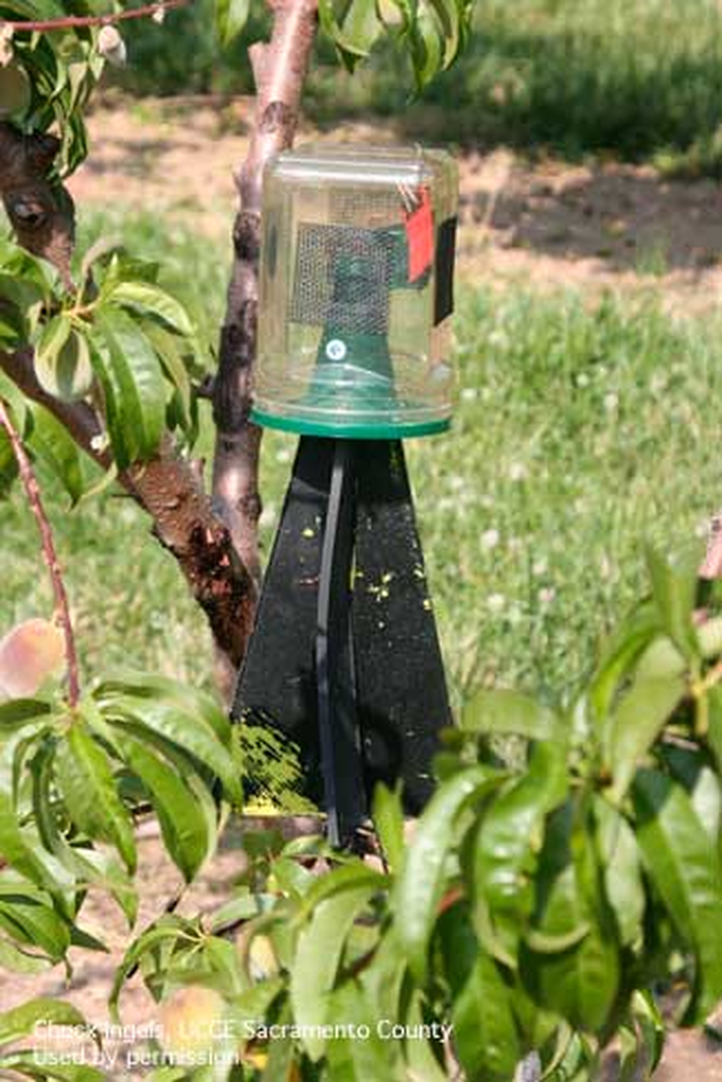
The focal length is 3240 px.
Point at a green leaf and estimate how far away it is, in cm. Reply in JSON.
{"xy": [572, 928], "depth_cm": 122.8}
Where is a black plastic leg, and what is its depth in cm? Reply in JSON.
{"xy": [338, 661], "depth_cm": 174.4}
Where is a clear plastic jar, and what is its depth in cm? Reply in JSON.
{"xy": [356, 292], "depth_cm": 173.1}
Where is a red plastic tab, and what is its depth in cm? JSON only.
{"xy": [420, 237], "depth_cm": 171.4}
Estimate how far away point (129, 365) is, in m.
1.536
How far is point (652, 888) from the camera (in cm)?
124.0
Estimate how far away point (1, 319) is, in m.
1.563
